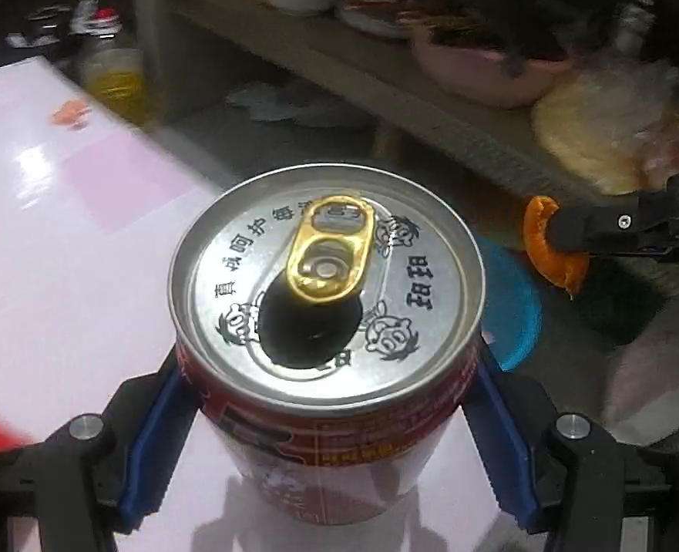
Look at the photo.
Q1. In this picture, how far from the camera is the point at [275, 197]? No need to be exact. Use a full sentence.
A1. The z-distance from the camera to the point at [275, 197] is 11 cm.

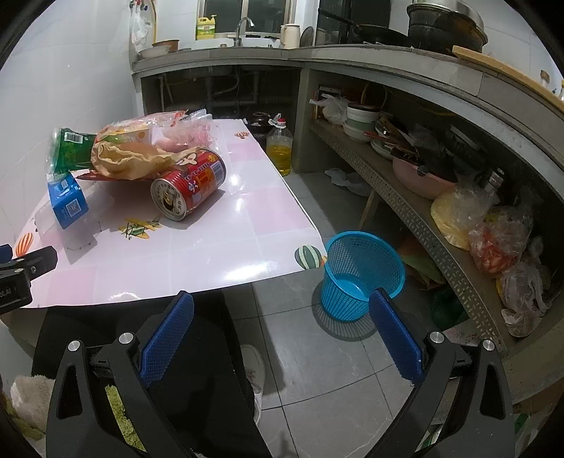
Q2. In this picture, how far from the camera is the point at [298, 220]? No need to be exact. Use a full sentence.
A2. The z-distance from the camera to the point at [298, 220] is 28 cm.

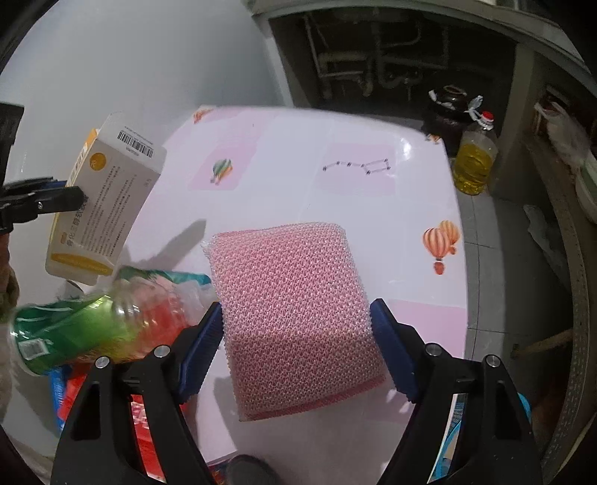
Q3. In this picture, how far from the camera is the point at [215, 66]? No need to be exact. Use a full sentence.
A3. The z-distance from the camera to the point at [215, 66] is 54 cm.

